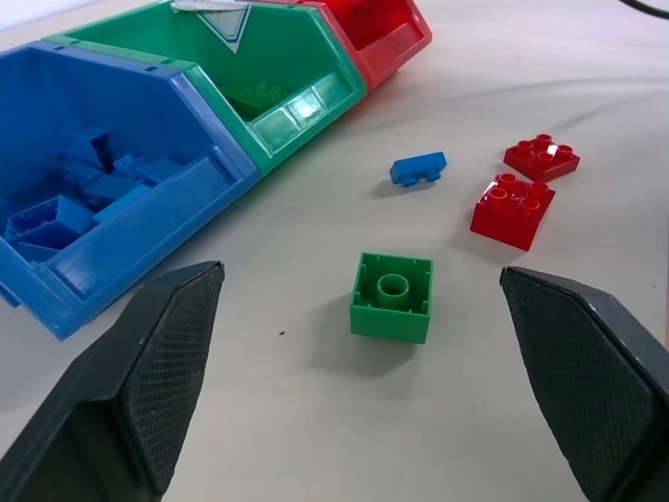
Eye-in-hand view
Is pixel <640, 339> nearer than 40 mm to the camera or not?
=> no
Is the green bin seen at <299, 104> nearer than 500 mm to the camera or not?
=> yes
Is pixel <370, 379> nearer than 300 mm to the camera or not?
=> yes
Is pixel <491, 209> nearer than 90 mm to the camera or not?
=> no
